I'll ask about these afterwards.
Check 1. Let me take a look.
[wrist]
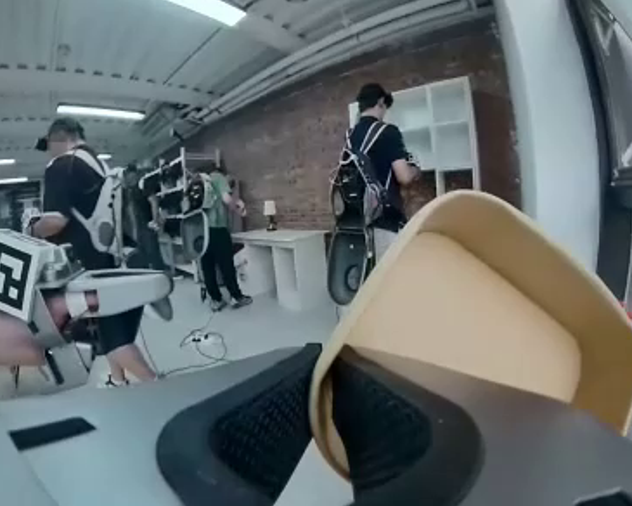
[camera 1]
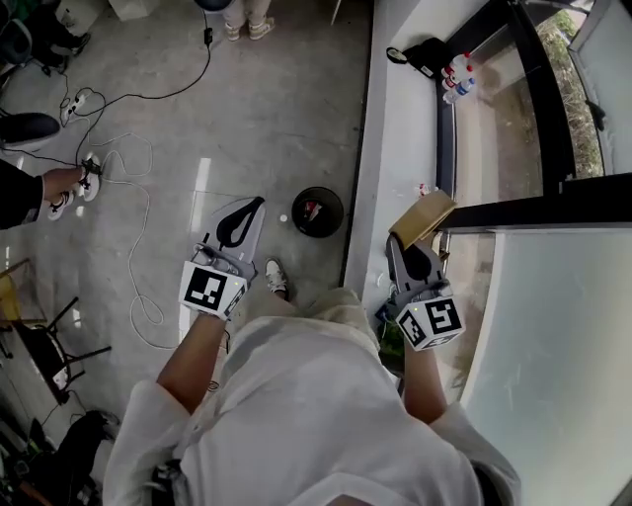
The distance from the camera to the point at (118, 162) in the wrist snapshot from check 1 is 472 cm.
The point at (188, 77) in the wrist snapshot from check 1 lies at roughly 280 cm from the camera.
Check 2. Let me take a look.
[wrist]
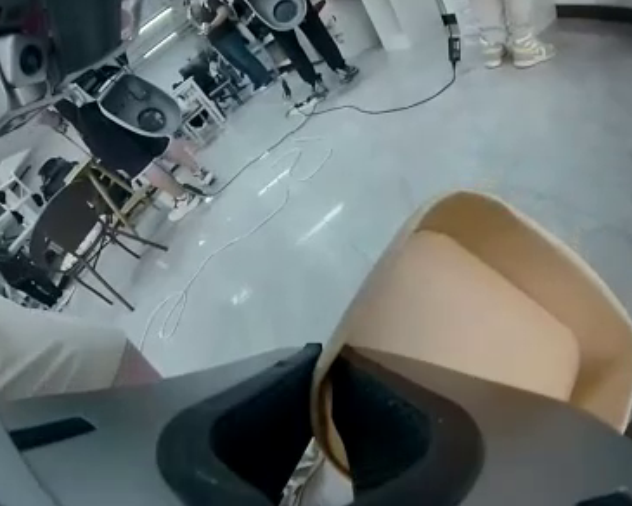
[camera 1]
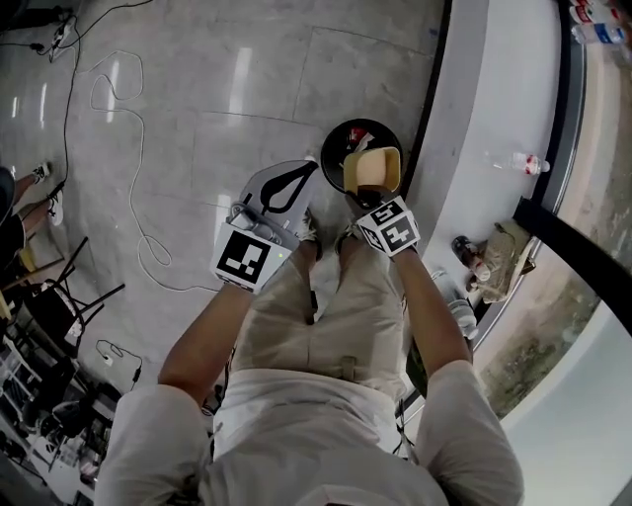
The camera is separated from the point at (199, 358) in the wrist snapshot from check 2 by 80 cm.
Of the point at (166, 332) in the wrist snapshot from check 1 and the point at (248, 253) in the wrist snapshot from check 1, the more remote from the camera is the point at (248, 253) in the wrist snapshot from check 1.
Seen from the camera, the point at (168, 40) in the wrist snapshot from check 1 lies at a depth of 197 cm.
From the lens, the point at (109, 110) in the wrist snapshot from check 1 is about 261 cm away.
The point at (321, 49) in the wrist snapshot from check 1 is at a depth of 193 cm.
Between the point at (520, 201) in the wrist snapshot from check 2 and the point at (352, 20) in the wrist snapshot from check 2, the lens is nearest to the point at (520, 201) in the wrist snapshot from check 2.
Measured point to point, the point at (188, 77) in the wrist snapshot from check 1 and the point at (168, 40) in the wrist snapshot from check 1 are 86 cm apart.
